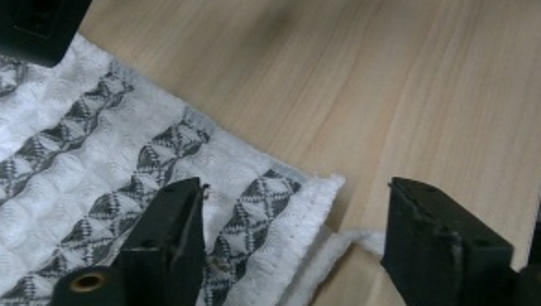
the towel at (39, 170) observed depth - 120 mm
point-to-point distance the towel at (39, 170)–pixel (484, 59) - 155 mm
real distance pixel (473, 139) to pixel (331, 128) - 46 mm
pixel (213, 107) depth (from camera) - 139 mm
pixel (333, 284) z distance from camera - 111 mm
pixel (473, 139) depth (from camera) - 132 mm
